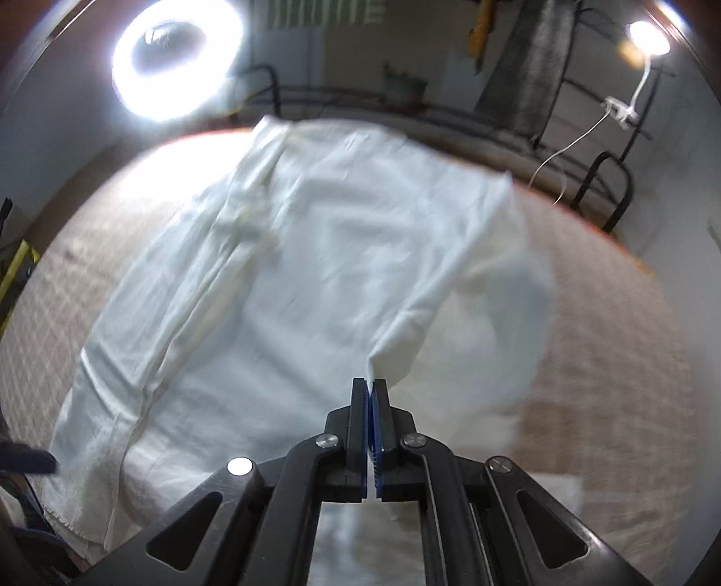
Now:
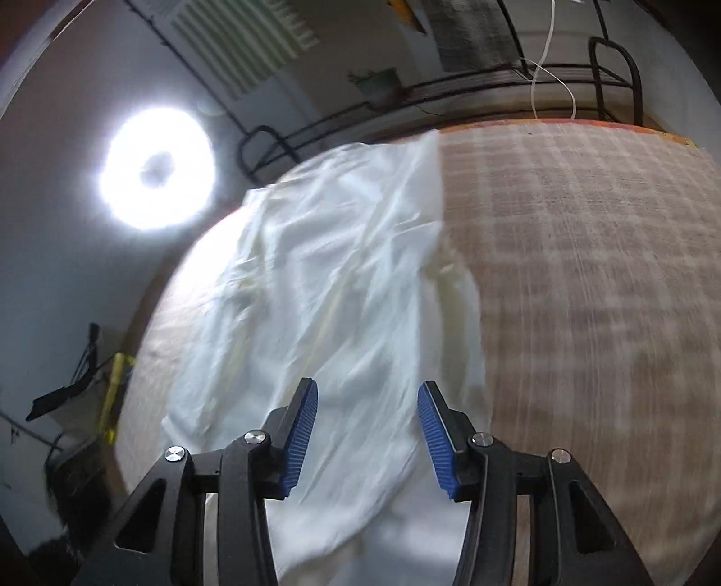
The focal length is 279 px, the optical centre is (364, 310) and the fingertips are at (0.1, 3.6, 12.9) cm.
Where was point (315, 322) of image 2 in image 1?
[346, 298]
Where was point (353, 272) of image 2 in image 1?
[394, 262]
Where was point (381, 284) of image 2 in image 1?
[429, 288]
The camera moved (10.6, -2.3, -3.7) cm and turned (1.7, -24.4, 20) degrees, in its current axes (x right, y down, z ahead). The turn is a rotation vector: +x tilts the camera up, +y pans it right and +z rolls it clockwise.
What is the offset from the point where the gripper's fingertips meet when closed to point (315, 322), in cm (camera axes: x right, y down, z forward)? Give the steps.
Same point in image 1: (346, 298)
Lens distortion: small
Without the rotation = (346, 298) rotated by (-1.7, 24.4, -20) degrees = (465, 291)
Disparity in x = 465 - 315 = 150 px
Pixels from centre = 465 - 364 = 101 px
Depth = (focal length × move right - pixels from centre × move ahead) / disparity = (279 × 10.6 - 101 × (-3.7)) / 150 = (2957.4 - (-373.7)) / 150 = 3331.1 / 150 = 22.2 cm
Right of the camera = (x - centre x) × depth / focal length = (315 - 364) × 22.2 / 279 = -3.9 cm
Down from the camera = (y - centre y) × depth / focal length = (322 - 310) × 22.2 / 279 = 1.0 cm
Offset = (right, down, depth) - fingertips = (-3.9, 1.0, 22.2) - (0.1, 3.6, 12.9) = (-4.0, -2.6, 9.3) cm
Between the fingers? no
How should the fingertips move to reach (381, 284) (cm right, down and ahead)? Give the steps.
Same point in image 1: (429, 288)
Lens distortion: small
Without the rotation = (429, 288) rotated by (-1.7, 24.4, -20) degrees = (561, 243)
Disparity in x = 561 - 381 = 180 px
Pixels from centre = 561 - 364 = 197 px
Depth = (focal length × move right - pixels from centre × move ahead) / disparity = (279 × 10.6 - 197 × (-3.7)) / 180 = (2957.4 - (-728.9)) / 180 = 3686.3 / 180 = 20.5 cm
Right of the camera = (x - centre x) × depth / focal length = (381 - 364) × 20.5 / 279 = 1.2 cm
Down from the camera = (y - centre y) × depth / focal length = (284 - 310) × 20.5 / 279 = -1.9 cm
Offset = (right, down, depth) - fingertips = (1.2, -1.9, 20.5) - (0.1, 3.6, 12.9) = (1.1, -5.5, 7.6) cm
Between the fingers? no
